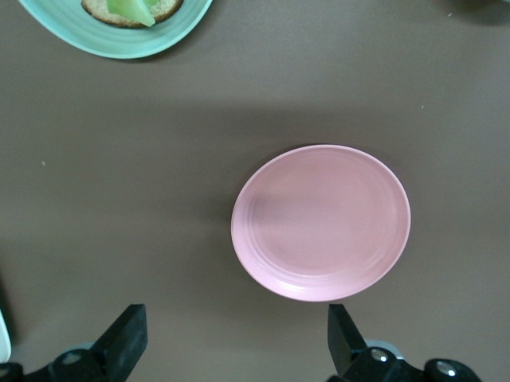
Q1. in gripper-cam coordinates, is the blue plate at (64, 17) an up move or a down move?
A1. up

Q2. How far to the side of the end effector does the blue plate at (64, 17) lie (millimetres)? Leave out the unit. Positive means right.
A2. -167

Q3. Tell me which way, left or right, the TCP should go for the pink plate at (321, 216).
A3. right

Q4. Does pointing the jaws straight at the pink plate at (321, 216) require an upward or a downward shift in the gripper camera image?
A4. up

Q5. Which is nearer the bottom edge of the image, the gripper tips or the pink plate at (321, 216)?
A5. the gripper tips

